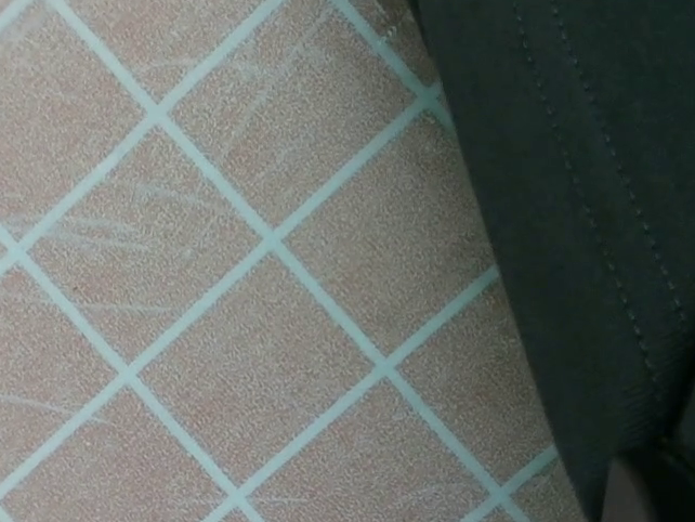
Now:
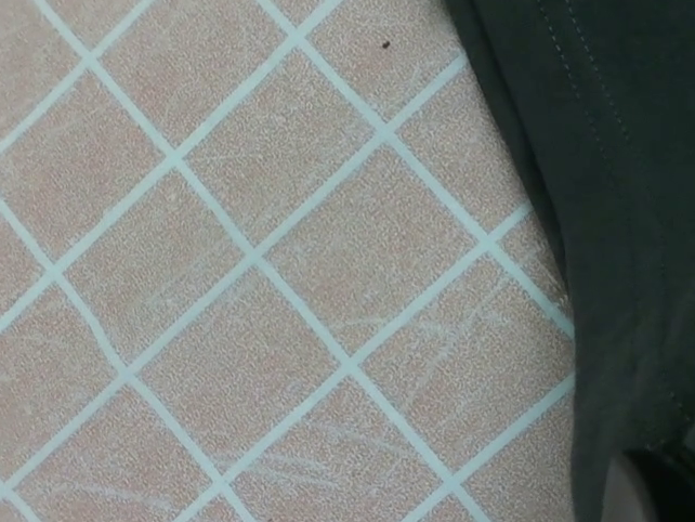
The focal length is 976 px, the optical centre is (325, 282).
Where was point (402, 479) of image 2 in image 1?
[218, 238]
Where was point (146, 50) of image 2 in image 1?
out of view
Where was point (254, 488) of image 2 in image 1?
[56, 255]
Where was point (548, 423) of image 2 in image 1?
[373, 171]
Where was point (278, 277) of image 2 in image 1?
[70, 12]
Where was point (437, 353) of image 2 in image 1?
[254, 97]
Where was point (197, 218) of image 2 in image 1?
out of view
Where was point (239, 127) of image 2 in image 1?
out of view
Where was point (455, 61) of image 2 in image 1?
out of view
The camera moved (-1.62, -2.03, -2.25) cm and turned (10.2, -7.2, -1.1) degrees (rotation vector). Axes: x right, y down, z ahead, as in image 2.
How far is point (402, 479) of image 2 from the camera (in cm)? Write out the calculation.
In image 1: (218, 238)
Lens distortion: small
With the camera's turn undone = (218, 238) rotated by (-10.2, 7.2, 1.1) degrees = (340, 412)
Disparity in y = 412 - 479 = -67 px
Pixels from centre = 412 - 282 = 130 px
Depth = (focal length * move down - pixels from centre * move ahead) / disparity = (976 * (-2.03) - 130 * (-2.25)) / (-67) = (-1981.28 - (-292.5)) / (-67) = -1688.78 / (-67) = 25.2 cm
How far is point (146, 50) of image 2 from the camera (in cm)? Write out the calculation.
In image 1: out of view, so can't triangulate
Depth by eye ≈ 27.7 cm
